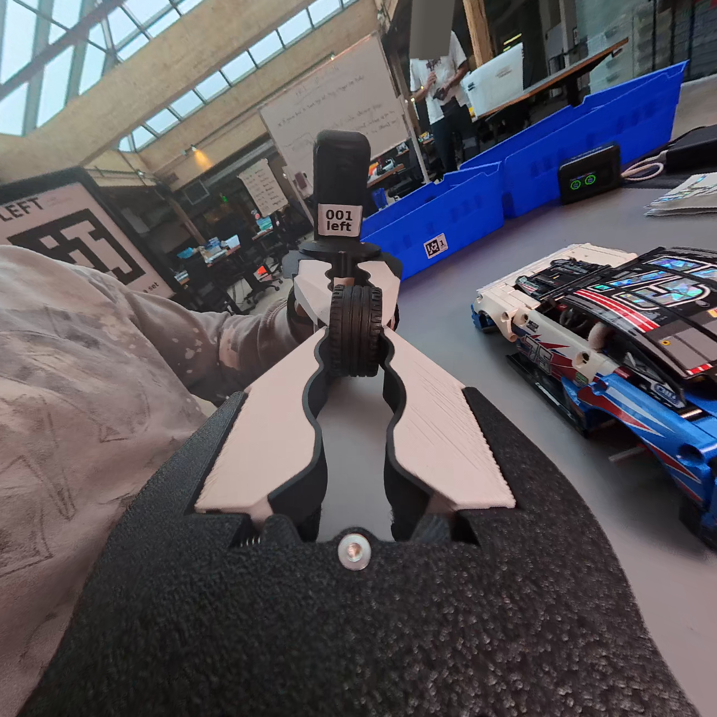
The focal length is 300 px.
Q1. Looking at this photo, what's the depth of the spot at (x=643, y=316)? Answer in a sentence.
A1. Measured from the camera, the spot at (x=643, y=316) is 0.16 m away.

Q2. Distance of the spot at (x=212, y=29) relative to the spot at (x=629, y=469)? Reply in plain English.
A2. Straight-line distance, the spot at (x=629, y=469) to the spot at (x=212, y=29): 6.23 m.

Q3. What distance is the spot at (x=629, y=469) from the camera at? Answer in a sentence.
A3. From where the picture was taken, the spot at (x=629, y=469) is about 0.17 m away.

Q4. Which lies at the greater depth: the spot at (x=44, y=60) or the spot at (x=520, y=86)? Answer in a sentence.
A4. Ranking the spot at (x=44, y=60) and the spot at (x=520, y=86) by depth, the farther comes out as the spot at (x=44, y=60).

Q5. Estimate the distance between the camera and the spot at (x=212, y=29). Tell me briefly.
A5. The spot at (x=212, y=29) is at a depth of 4.00 m.

Q6. The spot at (x=691, y=56) — depth? Answer in a sentence.
A6. The picture puts the spot at (x=691, y=56) at a depth of 3.26 m.

Q7. the depth at the spot at (x=401, y=377)? Answer in a sentence.
A7. The camera sees the spot at (x=401, y=377) at a depth of 0.10 m.

